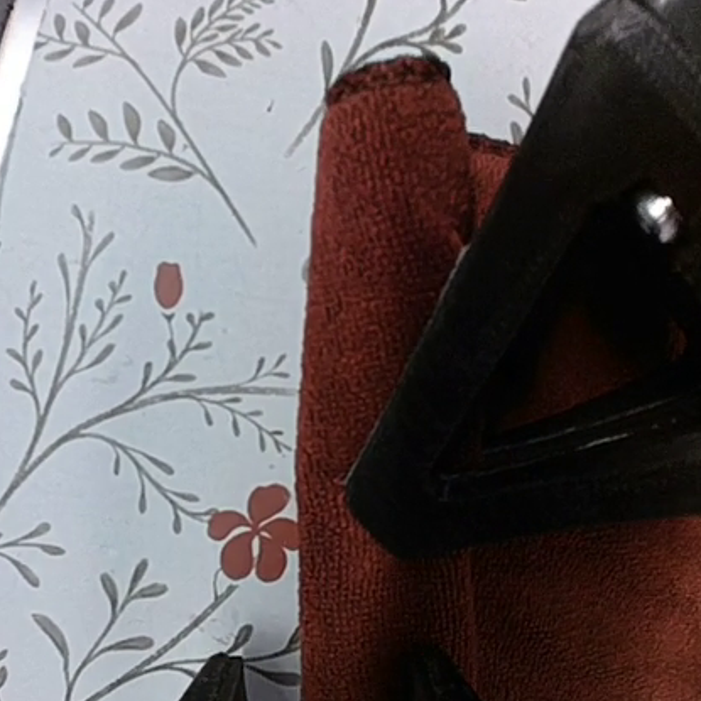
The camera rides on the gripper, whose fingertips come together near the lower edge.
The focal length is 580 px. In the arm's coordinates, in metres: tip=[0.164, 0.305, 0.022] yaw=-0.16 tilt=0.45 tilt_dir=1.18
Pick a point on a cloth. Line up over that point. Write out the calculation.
Cloth: pixel (651, 656)
Where the gripper would land: (326, 676)
Gap right in the picture ~ 0.073 m
Gap up in the picture ~ -0.011 m, ignoring height (the point only appears above the landing spot because of the viewpoint)
Picture right, in the arm's axes = (cos(yaw), sin(yaw)) = (cos(-0.16), sin(-0.16)) = (0.987, -0.159)
Picture up, in the arm's axes = (-sin(yaw), cos(yaw)) = (0.159, 0.987)
Move = gap right * picture right + gap up * picture up = 0.073 * (0.987, -0.159) + (-0.011) * (0.159, 0.987) = (0.070, -0.022) m
Target = tip + move = (0.164, 0.305) + (0.070, -0.022) = (0.234, 0.283) m
Length of the move = sqrt(0.070**2 + (-0.022)**2) = 0.073 m
Lined up before moving (within 0.02 m)? 0.073 >= 0.02, so no
